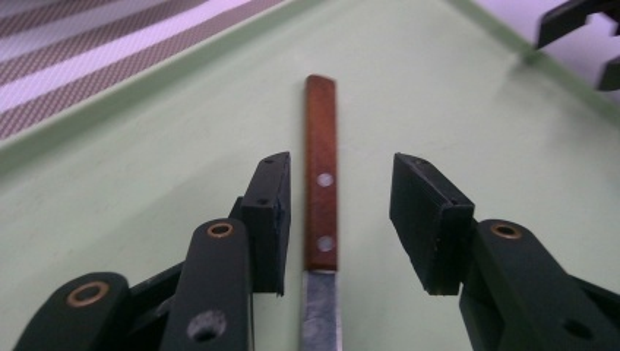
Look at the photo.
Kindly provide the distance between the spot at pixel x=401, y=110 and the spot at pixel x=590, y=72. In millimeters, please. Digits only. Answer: 235
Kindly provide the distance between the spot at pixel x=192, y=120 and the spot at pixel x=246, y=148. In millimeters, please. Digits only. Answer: 27
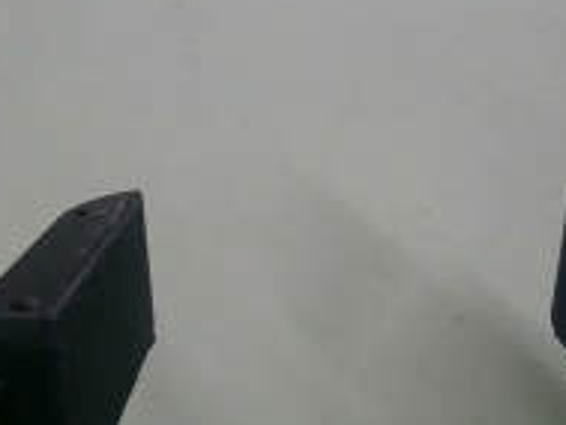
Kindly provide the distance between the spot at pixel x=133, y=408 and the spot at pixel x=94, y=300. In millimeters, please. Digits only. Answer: 70
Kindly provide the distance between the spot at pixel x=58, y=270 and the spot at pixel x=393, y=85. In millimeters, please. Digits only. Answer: 108
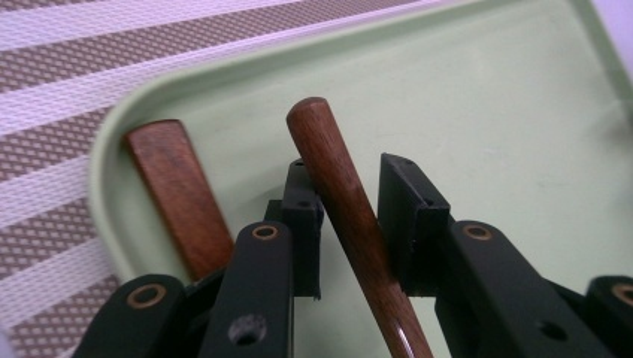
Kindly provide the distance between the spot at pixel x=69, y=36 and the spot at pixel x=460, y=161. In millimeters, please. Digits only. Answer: 166
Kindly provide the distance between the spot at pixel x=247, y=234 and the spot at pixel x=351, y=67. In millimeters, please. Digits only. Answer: 101
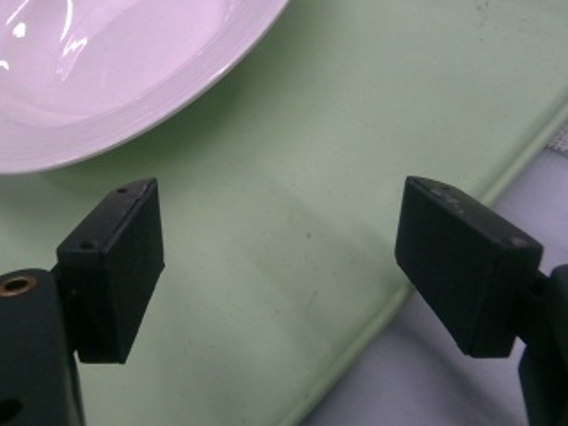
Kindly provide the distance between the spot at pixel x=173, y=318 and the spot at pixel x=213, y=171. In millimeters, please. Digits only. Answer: 61
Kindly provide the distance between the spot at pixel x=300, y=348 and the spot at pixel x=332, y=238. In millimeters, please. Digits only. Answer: 37
